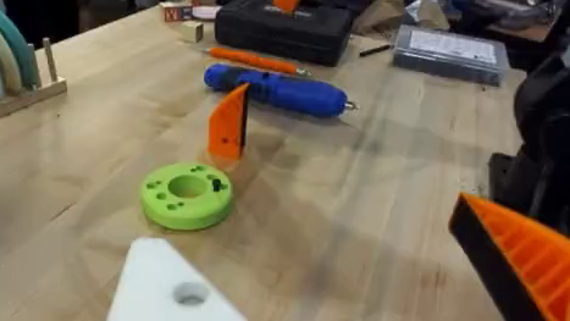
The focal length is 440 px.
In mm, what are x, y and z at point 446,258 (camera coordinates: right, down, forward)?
(149, 91, 423)

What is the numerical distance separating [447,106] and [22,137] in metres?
0.596

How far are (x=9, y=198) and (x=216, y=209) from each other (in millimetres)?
201

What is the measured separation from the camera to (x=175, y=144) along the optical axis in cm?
52.4

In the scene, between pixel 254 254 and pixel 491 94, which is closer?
pixel 254 254

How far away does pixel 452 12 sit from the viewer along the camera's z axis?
159.8cm

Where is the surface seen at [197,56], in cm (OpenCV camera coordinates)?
(-15.2, -17.8, 76.6)

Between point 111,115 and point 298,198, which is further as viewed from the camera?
point 111,115

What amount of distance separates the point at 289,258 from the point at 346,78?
440 mm

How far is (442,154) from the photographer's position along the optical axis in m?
0.588

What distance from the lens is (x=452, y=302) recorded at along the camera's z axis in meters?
0.378

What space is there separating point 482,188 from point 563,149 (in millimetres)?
148

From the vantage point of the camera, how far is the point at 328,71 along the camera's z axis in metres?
0.783

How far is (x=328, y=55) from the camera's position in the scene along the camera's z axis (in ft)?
2.569

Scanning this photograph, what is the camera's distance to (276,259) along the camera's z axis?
389 mm

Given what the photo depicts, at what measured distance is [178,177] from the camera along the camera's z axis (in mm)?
437

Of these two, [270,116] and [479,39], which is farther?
[479,39]
